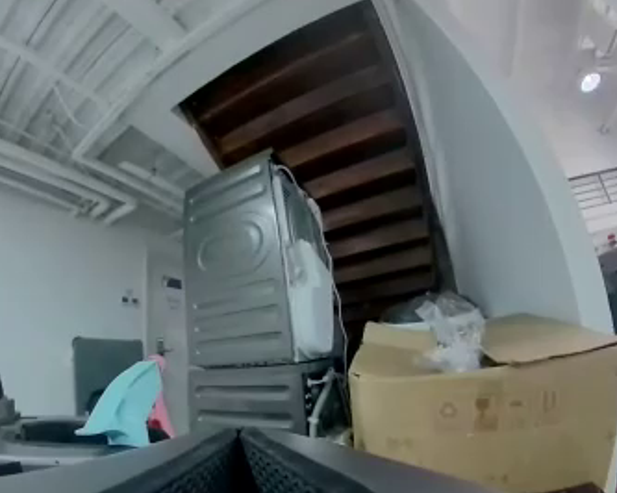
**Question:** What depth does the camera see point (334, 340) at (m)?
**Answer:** Close to 1.087m.

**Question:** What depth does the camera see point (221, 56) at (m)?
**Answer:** Close to 1.305m.

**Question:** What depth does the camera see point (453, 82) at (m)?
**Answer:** Close to 1.096m.

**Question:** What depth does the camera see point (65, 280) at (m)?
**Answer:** Close to 1.708m.

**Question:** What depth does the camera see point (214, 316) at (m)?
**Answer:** Close to 1.006m.

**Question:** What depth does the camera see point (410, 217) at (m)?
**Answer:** Close to 2.196m.

